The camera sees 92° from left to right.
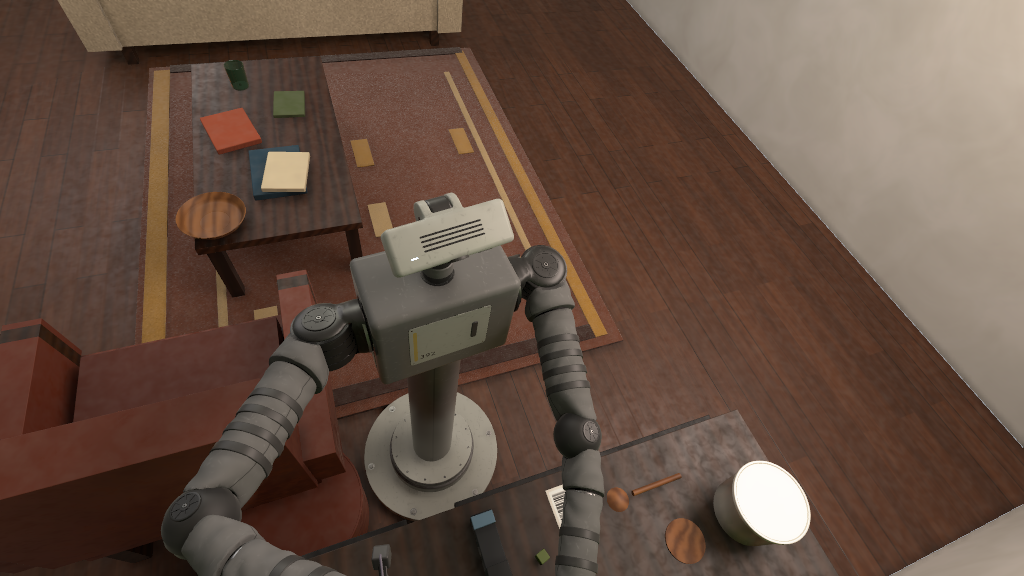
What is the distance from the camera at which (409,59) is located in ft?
11.860

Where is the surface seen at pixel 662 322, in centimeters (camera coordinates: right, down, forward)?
(79.6, 18.3, 261.5)

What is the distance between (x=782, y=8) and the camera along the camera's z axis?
320.7cm

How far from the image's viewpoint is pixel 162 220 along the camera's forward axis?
251.2 cm

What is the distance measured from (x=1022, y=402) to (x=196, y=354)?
3.693m

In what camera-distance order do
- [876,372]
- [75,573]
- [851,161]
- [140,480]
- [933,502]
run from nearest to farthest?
1. [140,480]
2. [75,573]
3. [933,502]
4. [876,372]
5. [851,161]

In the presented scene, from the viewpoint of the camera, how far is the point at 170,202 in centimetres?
259.4

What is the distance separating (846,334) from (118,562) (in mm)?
3450

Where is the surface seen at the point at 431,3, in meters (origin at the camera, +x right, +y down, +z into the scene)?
(-0.576, -2.036, 3.537)

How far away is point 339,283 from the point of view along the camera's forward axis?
2.453m

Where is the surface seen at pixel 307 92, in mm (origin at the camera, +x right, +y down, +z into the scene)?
(-1091, -1043, 2637)

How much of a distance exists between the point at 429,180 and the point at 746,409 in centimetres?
211.0

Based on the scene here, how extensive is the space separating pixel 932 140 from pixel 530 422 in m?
2.537

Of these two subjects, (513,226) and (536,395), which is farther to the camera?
(513,226)

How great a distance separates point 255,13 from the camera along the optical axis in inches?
126.40

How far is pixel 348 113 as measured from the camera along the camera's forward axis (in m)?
3.185

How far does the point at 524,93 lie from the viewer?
361.1 cm

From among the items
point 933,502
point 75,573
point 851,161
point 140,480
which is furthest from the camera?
point 851,161

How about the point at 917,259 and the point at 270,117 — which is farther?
the point at 917,259

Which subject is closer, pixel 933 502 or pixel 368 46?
pixel 933 502

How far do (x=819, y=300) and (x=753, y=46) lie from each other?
6.151ft

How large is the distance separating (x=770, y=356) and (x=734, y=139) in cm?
181.8

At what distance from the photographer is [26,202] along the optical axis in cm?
250.3
